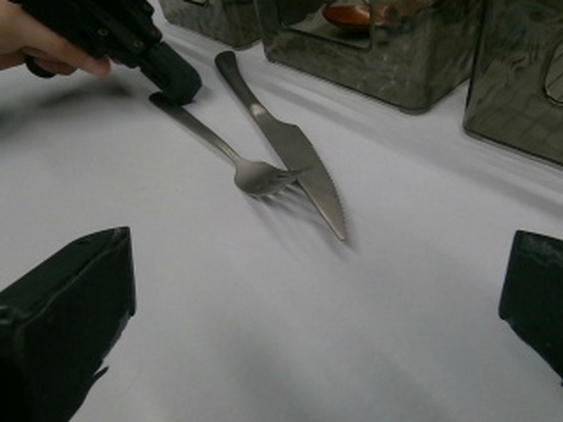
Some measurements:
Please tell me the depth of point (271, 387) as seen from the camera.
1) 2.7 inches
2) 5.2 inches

2) 5.2 inches

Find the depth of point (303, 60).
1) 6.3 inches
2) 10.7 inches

2) 10.7 inches

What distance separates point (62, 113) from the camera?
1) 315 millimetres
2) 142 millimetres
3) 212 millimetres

1) 315 millimetres

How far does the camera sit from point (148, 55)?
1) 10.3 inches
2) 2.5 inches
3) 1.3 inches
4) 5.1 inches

1) 10.3 inches

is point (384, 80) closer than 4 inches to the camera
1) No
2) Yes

1) No

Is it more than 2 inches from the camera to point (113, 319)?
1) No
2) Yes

2) Yes

